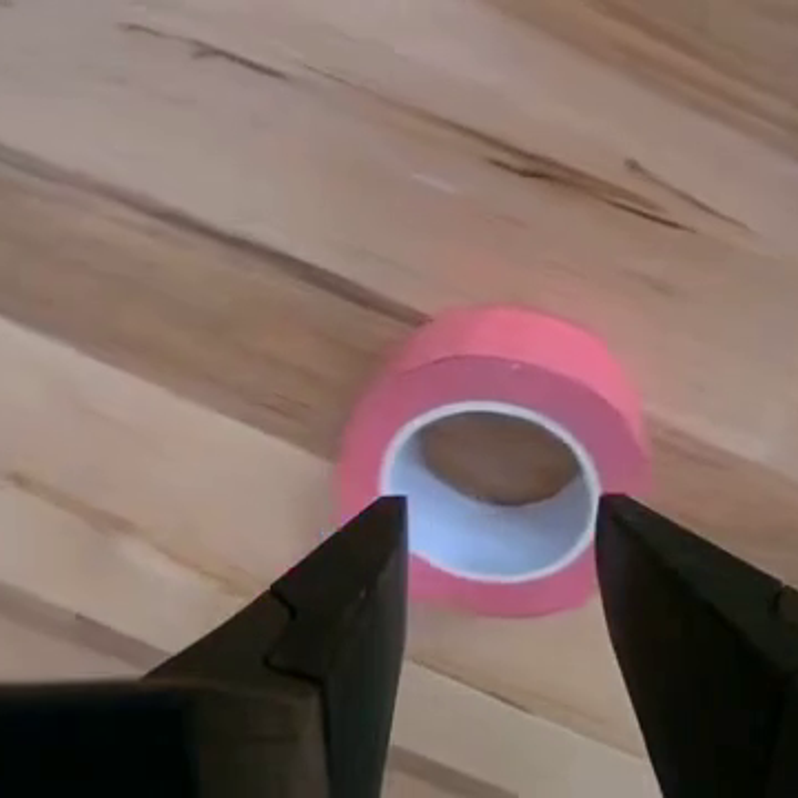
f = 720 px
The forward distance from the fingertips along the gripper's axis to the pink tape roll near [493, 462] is 5.1 cm.
